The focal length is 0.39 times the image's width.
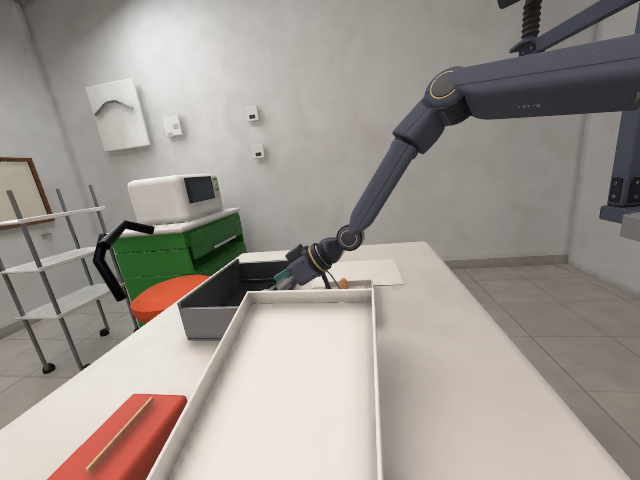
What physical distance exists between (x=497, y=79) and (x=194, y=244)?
6.147 ft

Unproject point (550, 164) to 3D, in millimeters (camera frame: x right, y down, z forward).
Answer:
(1985, -650, 2262)

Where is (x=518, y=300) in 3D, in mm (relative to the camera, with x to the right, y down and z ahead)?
(1474, 449, 1951)

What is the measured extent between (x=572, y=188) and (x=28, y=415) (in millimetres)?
3348

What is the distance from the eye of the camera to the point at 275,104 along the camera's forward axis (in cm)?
246.8

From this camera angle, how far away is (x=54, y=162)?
9.099ft

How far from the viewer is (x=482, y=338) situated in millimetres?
513

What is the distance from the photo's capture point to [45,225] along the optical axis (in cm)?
265.7

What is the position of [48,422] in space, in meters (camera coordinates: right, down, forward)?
(-0.451, 0.303, 0.436)

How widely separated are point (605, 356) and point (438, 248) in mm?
1376

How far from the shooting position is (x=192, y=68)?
2.495 m

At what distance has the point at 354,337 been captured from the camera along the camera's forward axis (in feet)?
1.350

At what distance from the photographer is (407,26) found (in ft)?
7.068

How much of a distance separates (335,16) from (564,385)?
2.923m

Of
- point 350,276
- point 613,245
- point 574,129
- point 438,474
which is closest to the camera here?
point 438,474

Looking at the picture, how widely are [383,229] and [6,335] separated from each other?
139.39 inches

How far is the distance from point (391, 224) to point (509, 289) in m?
1.101

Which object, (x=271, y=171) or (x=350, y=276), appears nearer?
(x=350, y=276)

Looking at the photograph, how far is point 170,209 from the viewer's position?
1.891m

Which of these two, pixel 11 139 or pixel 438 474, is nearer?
pixel 438 474

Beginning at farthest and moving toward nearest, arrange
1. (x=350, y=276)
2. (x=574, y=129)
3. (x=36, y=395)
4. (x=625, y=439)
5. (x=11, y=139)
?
(x=11, y=139)
(x=574, y=129)
(x=36, y=395)
(x=625, y=439)
(x=350, y=276)

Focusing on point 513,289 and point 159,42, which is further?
point 159,42

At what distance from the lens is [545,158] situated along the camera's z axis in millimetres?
2256
